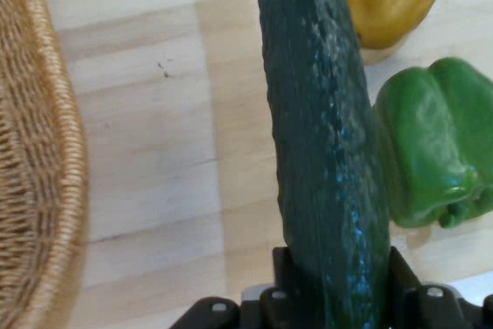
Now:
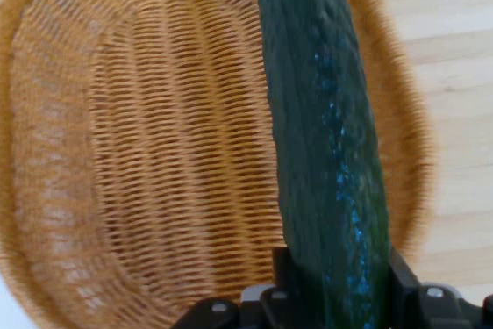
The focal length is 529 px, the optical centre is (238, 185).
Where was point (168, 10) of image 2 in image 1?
out of view
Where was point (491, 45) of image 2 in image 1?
[211, 20]
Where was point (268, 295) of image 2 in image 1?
on the gripper
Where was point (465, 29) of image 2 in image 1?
[182, 3]
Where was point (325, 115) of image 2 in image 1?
moved
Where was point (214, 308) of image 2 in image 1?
on the gripper
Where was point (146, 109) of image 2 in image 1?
out of view
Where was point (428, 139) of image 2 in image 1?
[71, 153]
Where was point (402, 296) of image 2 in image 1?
on the gripper
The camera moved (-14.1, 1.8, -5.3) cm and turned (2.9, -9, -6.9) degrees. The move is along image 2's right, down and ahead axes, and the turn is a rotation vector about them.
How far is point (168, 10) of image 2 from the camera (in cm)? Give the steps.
In image 1: out of view, so can't triangulate
Depth: about 41.8 cm
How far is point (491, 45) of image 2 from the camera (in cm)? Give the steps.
In image 1: (211, 20)
Lens distortion: small
With the camera's turn undone = (211, 20) rotated by (-2.9, 9, 6.9) degrees = (312, 51)
Shift in x = 312 - 491 = -179 px
Pixels from centre = 312 - 238 = 74 px
Depth = (focal length * move right - pixels from centre * move ahead) / shift = (529 * (-14.1) - 74 * (-5.3)) / (-179) = (-7458.9 - (-392.2)) / (-179) = -7066.7 / (-179) = 39.5 cm
